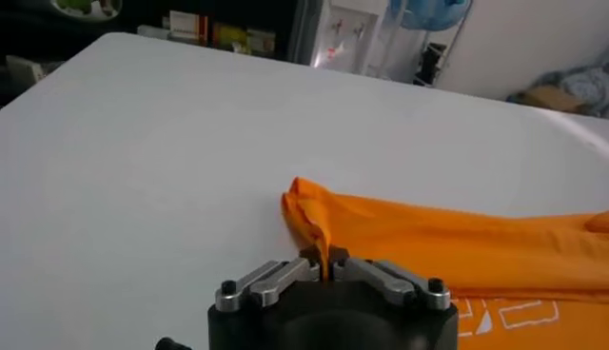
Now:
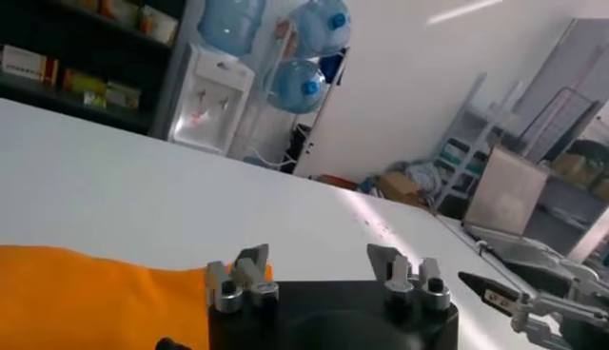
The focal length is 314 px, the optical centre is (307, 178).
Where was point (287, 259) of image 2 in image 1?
[546, 182]
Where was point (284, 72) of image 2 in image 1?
out of view
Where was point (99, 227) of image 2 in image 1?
[395, 159]
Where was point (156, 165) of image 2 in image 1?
[385, 101]
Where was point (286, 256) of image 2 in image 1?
[543, 179]
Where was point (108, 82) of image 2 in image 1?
[247, 29]
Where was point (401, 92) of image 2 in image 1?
out of view
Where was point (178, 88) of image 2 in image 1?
[314, 24]
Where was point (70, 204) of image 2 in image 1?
[361, 140]
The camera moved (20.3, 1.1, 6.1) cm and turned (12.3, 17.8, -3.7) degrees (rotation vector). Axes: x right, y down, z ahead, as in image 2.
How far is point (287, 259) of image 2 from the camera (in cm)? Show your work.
Same point in image 1: (546, 182)
Lens distortion: small
With the camera's turn undone = (546, 182) rotated by (-12.3, -17.8, 3.7) degrees = (420, 256)
Parallax in x = 420 - 287 = 133 px
Pixels from centre = 420 - 307 = 113 px
Depth = (focal length · move right - pixels from centre · move ahead) / parallax = (314 · 20.3 - 113 · 6.1) / 133 = (6374.2 - 689.3) / 133 = 5684.9 / 133 = 42.7 cm
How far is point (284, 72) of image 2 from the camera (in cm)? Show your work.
Same point in image 1: out of view, so can't triangulate
Depth ≈ 159.1 cm
